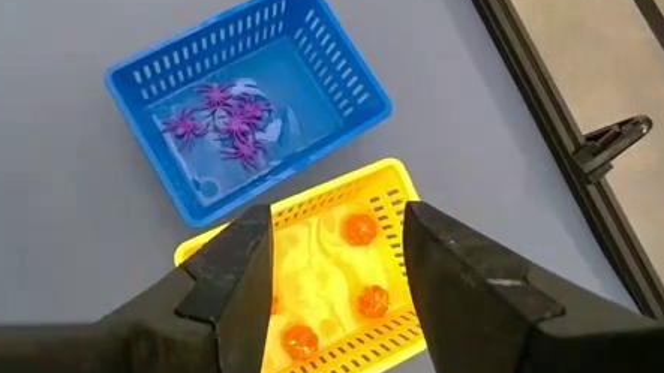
The side of the gripper that the blue tray at [248, 93] is on is the left.
Straight-line range from the fingertips to the yellow tray at [336, 331]: 0.247 m.
Seen from the camera, the blue tray at [248, 93] lies at a depth of 0.362 m.
